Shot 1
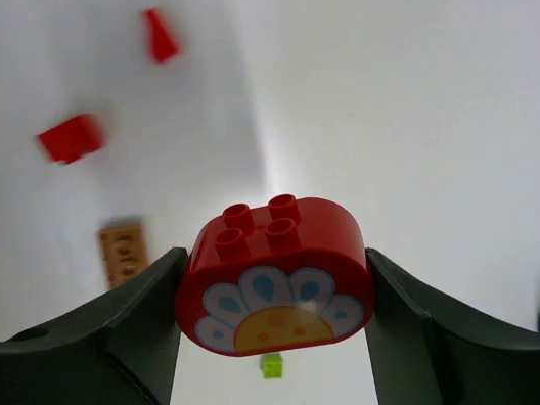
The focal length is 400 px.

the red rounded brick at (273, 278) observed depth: 11.6 cm
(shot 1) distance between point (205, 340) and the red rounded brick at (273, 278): 3.3 cm
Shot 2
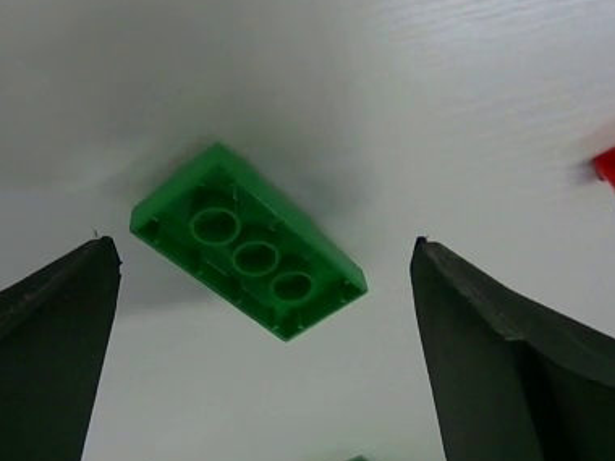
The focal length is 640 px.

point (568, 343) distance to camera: 8.5 cm
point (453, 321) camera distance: 11.4 cm
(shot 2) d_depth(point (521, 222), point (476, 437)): 8.9 cm
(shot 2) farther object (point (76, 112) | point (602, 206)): point (602, 206)
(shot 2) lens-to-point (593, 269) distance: 21.2 cm
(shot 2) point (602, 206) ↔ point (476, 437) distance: 11.6 cm
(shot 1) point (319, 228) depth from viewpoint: 12.3 cm
